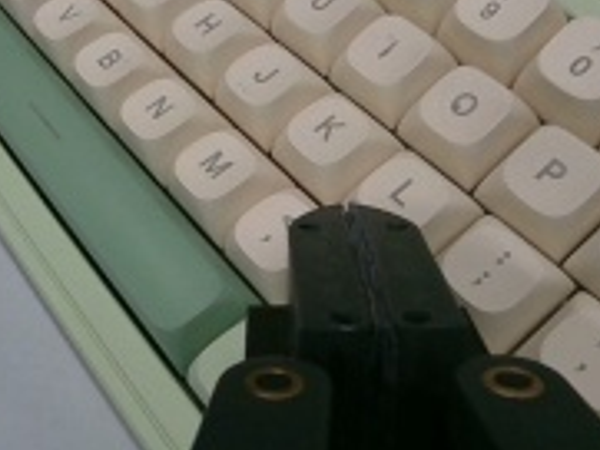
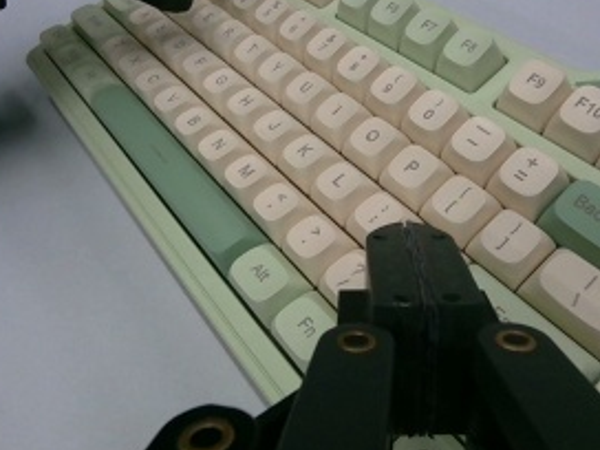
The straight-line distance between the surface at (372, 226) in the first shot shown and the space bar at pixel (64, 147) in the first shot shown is 7.2 cm.
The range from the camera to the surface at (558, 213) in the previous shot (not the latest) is 11.1 cm.
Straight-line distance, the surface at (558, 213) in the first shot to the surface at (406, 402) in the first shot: 5.3 cm.
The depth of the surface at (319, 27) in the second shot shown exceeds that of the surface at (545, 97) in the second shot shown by 5.7 cm.
